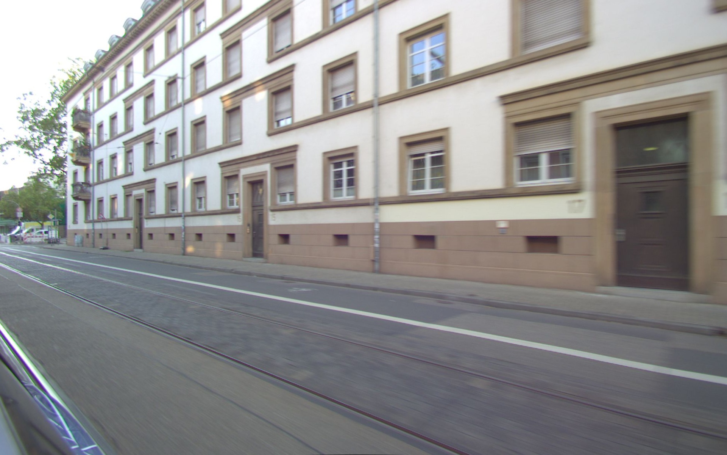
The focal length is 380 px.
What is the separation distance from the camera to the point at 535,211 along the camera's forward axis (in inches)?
364

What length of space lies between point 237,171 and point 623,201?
1530 centimetres

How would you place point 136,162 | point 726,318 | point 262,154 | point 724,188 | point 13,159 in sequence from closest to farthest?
1. point 726,318
2. point 724,188
3. point 262,154
4. point 136,162
5. point 13,159

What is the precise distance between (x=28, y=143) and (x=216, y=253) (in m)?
37.5

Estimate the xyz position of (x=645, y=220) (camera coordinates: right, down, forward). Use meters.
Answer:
(6.15, -0.11, 8.09)

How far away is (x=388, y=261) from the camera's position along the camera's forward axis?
40.0ft

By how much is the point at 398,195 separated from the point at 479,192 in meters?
2.68

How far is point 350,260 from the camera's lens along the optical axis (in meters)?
13.2

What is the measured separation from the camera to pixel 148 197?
25863 mm

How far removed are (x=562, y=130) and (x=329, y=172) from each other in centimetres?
790

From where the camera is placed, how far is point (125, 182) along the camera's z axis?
28.4 meters

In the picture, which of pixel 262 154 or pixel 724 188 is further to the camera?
pixel 262 154

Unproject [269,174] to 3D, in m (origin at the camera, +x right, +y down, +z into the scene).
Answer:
(-3.84, -2.18, 16.43)

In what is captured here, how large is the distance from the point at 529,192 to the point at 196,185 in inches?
707

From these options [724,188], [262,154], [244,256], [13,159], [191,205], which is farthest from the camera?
[13,159]

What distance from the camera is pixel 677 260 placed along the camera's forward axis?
25.3ft

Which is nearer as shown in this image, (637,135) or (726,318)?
(726,318)

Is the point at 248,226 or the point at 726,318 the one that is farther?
the point at 248,226

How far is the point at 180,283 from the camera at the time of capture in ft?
37.4

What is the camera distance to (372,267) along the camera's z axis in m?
12.6

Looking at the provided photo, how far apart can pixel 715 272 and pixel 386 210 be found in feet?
25.8

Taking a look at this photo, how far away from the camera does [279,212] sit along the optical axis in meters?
16.0

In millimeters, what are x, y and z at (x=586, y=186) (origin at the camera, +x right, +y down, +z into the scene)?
(5160, -877, 8521)
